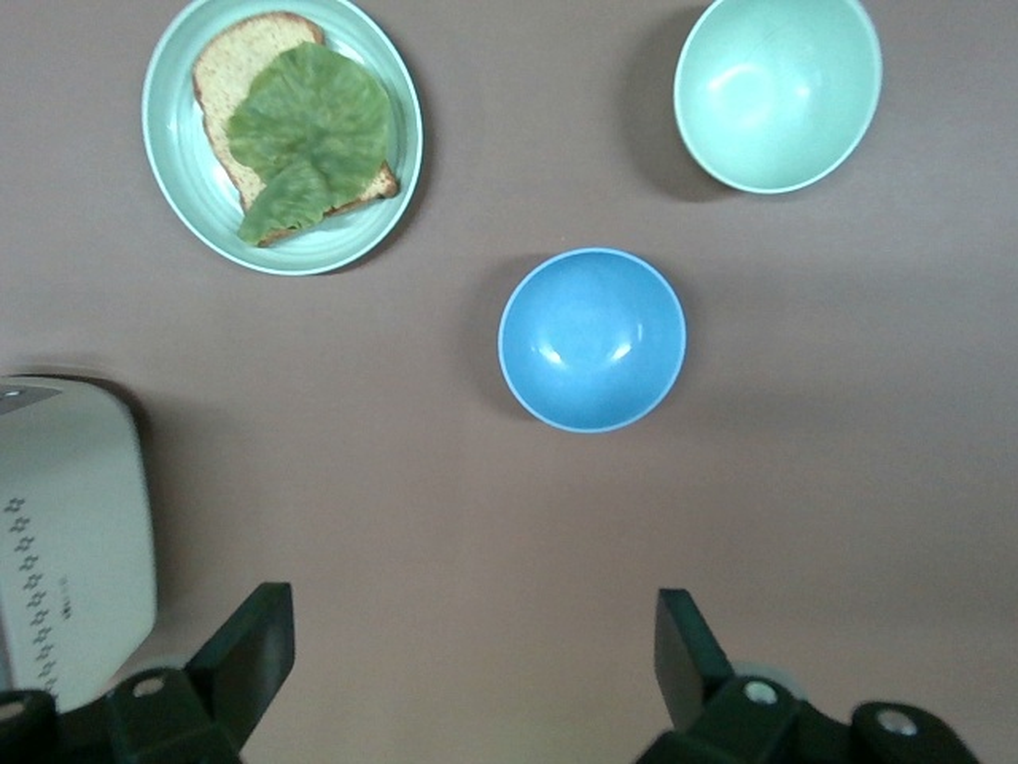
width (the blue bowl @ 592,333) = 137mm
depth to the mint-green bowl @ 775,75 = 441mm
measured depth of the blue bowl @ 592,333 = 494mm
